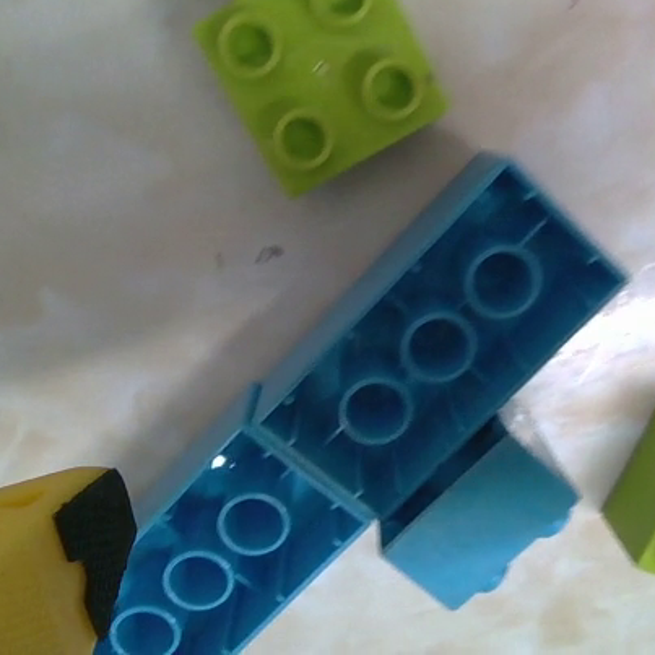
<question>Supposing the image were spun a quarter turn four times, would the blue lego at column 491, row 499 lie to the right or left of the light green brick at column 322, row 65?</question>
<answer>Right</answer>
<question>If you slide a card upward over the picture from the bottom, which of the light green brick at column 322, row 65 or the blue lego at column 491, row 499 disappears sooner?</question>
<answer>The blue lego</answer>
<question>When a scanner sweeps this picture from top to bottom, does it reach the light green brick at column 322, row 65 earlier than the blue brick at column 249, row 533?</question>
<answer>Yes</answer>
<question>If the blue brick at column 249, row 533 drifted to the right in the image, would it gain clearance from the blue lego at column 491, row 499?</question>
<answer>No</answer>
